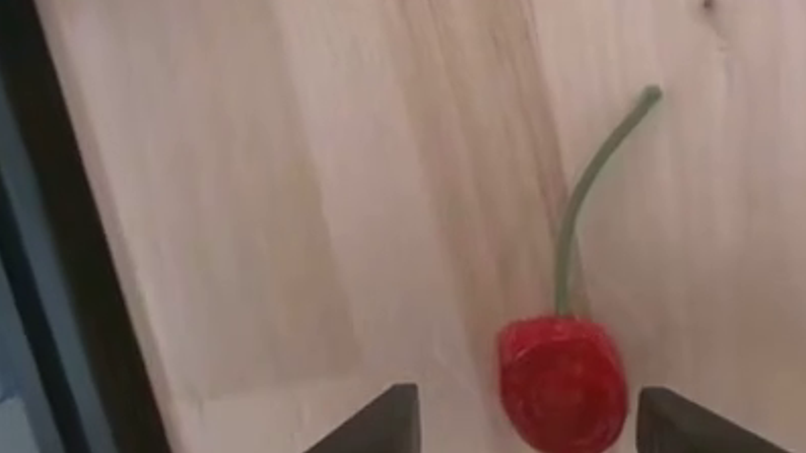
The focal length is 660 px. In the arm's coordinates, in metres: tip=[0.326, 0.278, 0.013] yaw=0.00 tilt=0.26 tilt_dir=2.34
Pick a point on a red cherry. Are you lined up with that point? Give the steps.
Red cherry: pixel (565, 386)
Going straight down, the gripper lands at: (543, 414)
Error right in the picture ~ 0.003 m
Error up in the picture ~ 0.005 m
Picture right, in the arm's axes = (cos(yaw), sin(yaw)) = (cos(0.00), sin(0.00)) = (1.000, 0.000)
Picture up, in the arm's axes = (-sin(yaw), cos(yaw)) = (0.000, 1.000)
Move = error right * picture right + error up * picture up = 0.003 * (1.000, 0.000) + 0.005 * (0.000, 1.000) = (0.003, 0.005) m
New position = tip + move = (0.326, 0.278) + (0.003, 0.005) = (0.329, 0.283) m
Length of the move = sqrt(0.003**2 + 0.005**2) = 0.006 m
Lined up (within 0.02 m)? 0.006 < 0.02, so yes
